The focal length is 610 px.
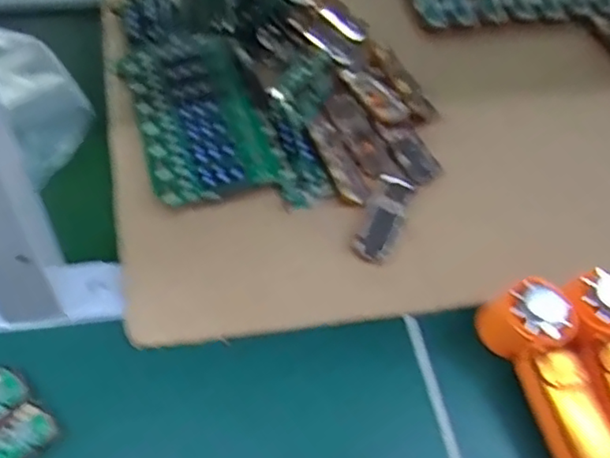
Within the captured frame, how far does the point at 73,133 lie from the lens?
45.2 cm

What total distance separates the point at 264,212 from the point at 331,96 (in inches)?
5.07

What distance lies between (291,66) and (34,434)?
0.36m

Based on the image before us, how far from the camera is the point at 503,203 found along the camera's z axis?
2.037 feet

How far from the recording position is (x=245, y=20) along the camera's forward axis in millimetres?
550

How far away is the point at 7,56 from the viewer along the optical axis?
402 millimetres

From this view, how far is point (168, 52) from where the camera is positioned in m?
0.50

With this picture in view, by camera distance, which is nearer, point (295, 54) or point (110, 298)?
point (110, 298)

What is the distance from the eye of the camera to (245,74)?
0.52 metres

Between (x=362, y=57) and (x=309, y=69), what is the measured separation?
1.82 inches

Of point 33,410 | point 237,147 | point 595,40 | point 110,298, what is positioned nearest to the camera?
point 33,410

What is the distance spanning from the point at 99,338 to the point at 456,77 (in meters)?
0.41

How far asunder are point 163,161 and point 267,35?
0.18 m

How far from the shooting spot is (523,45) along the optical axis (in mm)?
603

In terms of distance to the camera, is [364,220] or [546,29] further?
[546,29]

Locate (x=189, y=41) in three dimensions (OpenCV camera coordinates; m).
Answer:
(-0.101, -0.163, 0.524)

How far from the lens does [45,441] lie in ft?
1.14

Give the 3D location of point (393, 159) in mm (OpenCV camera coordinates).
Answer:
(69, -56, 497)

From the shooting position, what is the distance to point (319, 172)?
0.47m

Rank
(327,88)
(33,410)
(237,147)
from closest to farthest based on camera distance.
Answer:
(33,410) → (237,147) → (327,88)

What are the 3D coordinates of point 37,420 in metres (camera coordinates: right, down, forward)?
(-0.163, 0.117, 0.350)

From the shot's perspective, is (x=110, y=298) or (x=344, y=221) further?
(x=344, y=221)

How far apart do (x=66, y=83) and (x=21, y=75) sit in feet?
0.13
